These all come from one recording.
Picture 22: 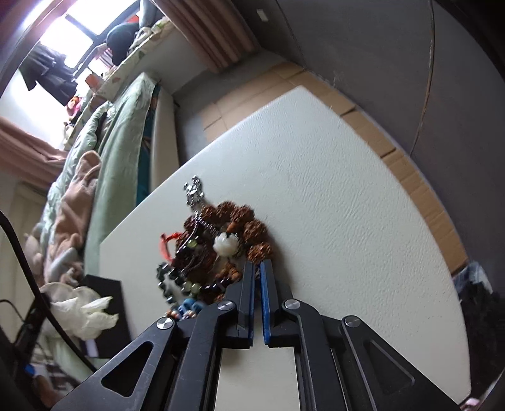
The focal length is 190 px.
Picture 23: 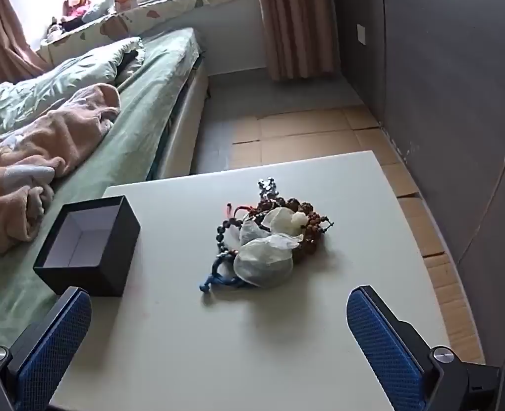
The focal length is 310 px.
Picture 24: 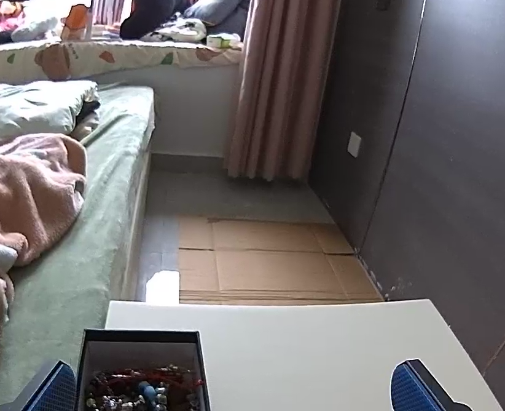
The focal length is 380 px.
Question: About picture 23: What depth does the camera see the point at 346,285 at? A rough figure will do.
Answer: 12 in

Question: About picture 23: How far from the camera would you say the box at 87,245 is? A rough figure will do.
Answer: 15 in

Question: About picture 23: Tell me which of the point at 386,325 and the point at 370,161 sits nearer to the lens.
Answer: the point at 386,325

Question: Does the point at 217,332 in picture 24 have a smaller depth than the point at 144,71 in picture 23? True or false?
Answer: true

